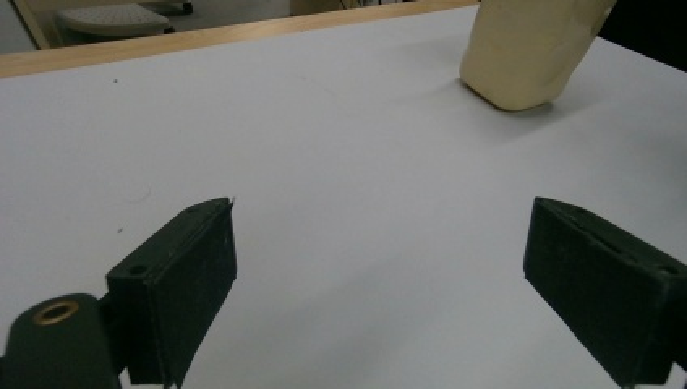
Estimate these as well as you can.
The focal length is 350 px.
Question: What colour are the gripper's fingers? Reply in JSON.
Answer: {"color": "dark green"}

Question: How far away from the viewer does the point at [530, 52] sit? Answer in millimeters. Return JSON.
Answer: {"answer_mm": 277}

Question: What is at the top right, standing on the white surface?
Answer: A cream, rounded block-like object

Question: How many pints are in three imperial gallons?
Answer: There are 24 pints in three imperial gallons.

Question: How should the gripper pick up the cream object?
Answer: Open the jaws wide, centre them around its sides, and close gently to avoid denting or tipping it.

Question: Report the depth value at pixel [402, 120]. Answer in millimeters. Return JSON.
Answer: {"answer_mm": 298}

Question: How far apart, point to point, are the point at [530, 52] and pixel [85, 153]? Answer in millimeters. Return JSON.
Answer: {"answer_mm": 337}

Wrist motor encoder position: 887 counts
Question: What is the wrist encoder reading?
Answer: The wrist encoder reads 887 counts.

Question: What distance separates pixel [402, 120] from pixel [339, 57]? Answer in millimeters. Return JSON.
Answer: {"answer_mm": 122}

